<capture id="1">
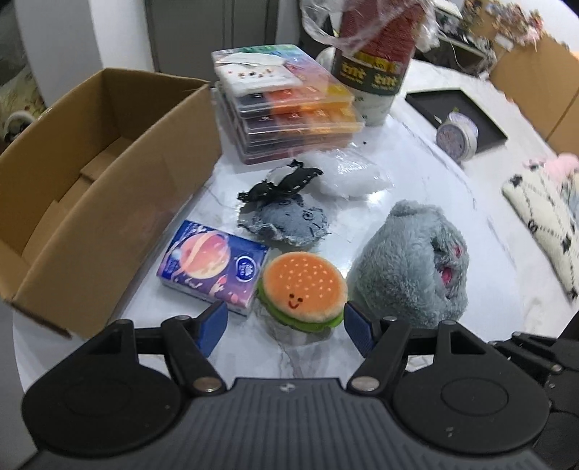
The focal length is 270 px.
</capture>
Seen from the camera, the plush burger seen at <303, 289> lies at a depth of 16.8 cm.
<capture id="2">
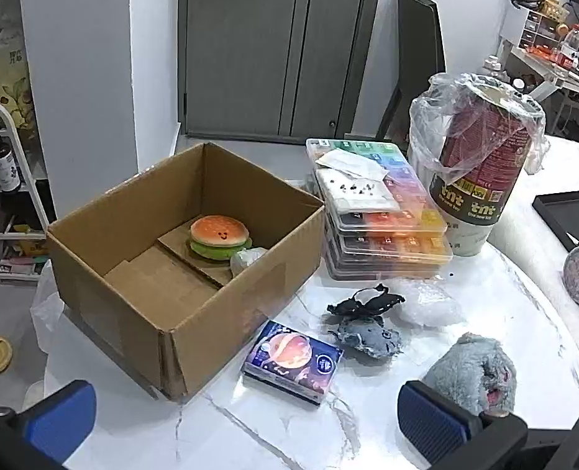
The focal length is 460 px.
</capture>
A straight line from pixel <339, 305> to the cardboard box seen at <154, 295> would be 17.7 cm long.
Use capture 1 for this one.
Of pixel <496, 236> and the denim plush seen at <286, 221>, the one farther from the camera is pixel <496, 236>.
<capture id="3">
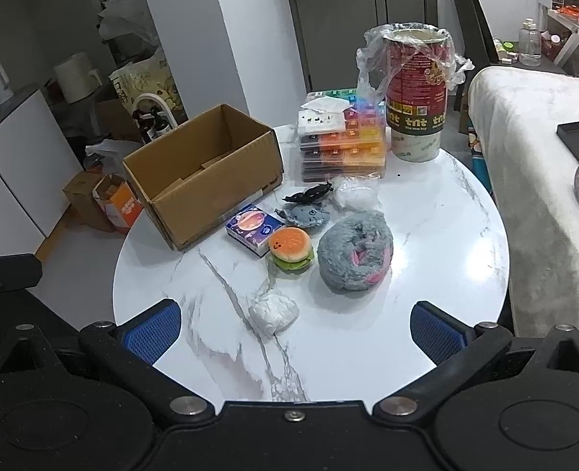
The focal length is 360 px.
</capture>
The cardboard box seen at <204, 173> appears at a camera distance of 45.1 cm.
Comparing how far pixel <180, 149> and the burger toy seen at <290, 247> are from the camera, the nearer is the burger toy seen at <290, 247>.
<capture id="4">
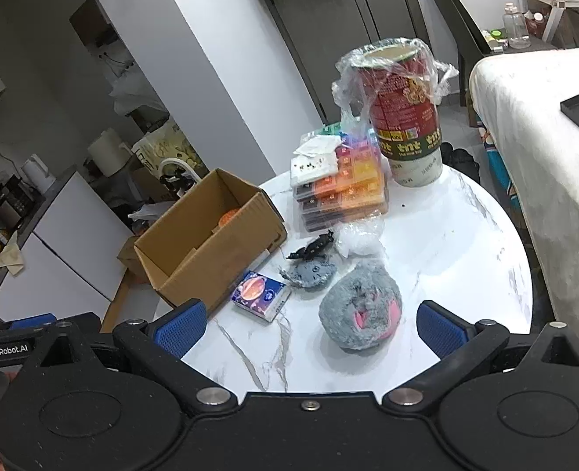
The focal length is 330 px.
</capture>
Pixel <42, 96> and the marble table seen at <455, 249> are 264.0 cm apart.
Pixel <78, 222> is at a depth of 158.2 cm.
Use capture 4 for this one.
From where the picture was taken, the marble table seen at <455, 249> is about 36.5 cm away.
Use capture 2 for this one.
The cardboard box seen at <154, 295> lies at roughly 42.0 cm from the camera.
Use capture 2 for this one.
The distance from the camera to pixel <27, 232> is 116.9 cm.
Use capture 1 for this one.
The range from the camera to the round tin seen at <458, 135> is 66.0 cm.
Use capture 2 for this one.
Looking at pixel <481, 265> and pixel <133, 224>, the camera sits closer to pixel <133, 224>.
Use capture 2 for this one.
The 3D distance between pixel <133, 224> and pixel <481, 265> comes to 41.1 cm.
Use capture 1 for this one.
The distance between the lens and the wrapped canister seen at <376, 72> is 25.5 cm.
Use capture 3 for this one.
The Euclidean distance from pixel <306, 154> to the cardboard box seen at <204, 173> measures 16.6 cm.
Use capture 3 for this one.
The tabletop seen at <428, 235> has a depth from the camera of 43.7 cm.
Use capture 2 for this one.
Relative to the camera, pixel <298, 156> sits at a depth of 203.7 cm.
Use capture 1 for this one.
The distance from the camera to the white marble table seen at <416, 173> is 28.8 cm.
